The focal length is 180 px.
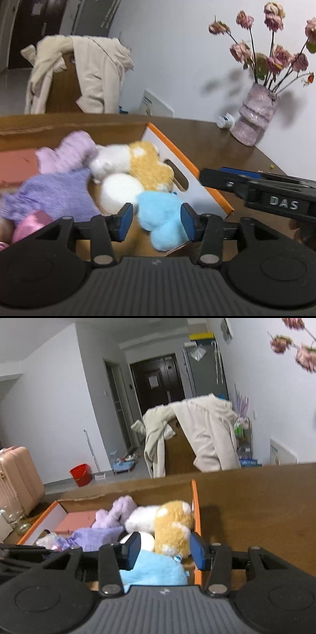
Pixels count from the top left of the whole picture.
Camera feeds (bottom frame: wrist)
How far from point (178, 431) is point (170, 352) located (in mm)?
3888

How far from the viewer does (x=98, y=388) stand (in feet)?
8.625

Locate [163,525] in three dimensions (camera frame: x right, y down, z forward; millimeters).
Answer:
(8, 72, 256)

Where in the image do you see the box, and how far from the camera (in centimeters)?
(195, 512), 23.5 centimeters

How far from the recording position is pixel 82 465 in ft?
9.320

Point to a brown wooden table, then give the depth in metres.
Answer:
[274,512], 0.283 metres

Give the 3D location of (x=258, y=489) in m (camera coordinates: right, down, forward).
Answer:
(0.226, 0.027, 0.362)

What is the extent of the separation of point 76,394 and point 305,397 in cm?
279.1

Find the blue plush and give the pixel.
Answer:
(155,569)

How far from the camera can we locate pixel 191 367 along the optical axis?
7.816 ft

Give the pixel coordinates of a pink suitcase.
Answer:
(2, 476)

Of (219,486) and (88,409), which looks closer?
(219,486)

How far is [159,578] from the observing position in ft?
0.597

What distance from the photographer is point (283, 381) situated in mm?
749

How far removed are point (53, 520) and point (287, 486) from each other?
54.5 cm

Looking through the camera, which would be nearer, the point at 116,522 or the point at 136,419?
the point at 116,522

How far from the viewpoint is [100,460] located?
9.274 ft

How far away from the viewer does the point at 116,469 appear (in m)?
2.821

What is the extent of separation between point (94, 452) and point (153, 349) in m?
3.048

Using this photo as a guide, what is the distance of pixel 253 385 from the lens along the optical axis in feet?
4.176

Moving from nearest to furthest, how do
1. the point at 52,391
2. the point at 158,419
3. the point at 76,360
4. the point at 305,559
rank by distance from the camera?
the point at 305,559 → the point at 158,419 → the point at 76,360 → the point at 52,391

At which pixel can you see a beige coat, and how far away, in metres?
(196, 434), 0.933 metres
